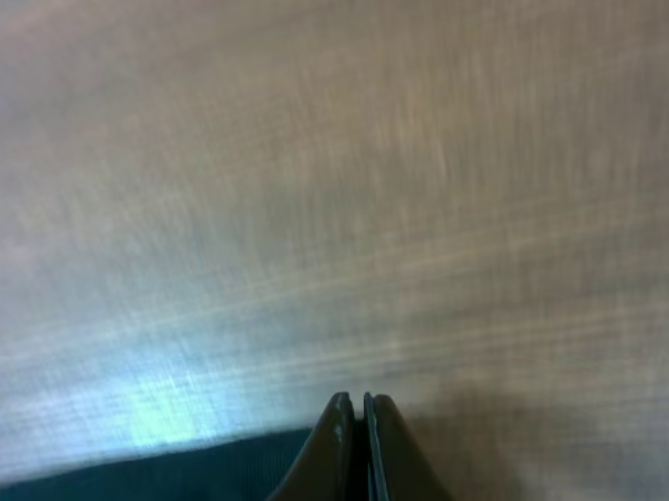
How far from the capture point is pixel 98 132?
20.9 cm

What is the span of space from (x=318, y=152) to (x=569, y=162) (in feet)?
0.261

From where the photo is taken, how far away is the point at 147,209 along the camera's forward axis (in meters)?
0.179

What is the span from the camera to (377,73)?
6.25 inches

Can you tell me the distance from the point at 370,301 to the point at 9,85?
0.813 ft

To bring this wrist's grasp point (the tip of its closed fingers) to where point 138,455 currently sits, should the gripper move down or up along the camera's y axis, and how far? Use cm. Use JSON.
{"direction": "down", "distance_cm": 2.8}

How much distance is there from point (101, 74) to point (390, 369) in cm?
20.3

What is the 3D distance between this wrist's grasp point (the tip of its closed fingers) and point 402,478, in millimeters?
36

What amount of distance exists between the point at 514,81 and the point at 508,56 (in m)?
0.011

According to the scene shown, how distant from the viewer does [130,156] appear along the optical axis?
19.5 centimetres

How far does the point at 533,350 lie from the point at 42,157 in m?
0.226

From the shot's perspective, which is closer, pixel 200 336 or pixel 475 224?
pixel 475 224

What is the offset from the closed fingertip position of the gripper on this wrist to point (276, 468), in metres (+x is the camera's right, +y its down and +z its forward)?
(-0.023, 0.024, 0.029)

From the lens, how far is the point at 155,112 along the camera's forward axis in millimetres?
199

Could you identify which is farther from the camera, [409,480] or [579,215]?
[579,215]

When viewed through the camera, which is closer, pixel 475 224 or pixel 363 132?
pixel 475 224

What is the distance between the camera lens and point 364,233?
13.8 cm

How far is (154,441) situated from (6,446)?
63 millimetres

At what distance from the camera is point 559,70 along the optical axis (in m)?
0.131

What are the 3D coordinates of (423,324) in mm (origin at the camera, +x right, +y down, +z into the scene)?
(24, 20, 121)

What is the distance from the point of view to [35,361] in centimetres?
17.3

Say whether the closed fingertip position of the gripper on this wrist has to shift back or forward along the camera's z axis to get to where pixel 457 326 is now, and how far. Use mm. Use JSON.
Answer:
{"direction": "forward", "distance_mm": 22}

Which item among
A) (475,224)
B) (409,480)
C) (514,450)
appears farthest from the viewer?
(475,224)

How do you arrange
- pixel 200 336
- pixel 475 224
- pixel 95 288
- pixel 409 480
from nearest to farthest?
pixel 409 480
pixel 475 224
pixel 200 336
pixel 95 288

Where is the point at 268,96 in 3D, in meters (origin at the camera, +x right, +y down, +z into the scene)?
(-0.025, -0.059, 0.175)

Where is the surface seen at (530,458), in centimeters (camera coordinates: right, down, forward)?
(4.5, 4.8, 10.0)

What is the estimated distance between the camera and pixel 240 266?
0.152 meters
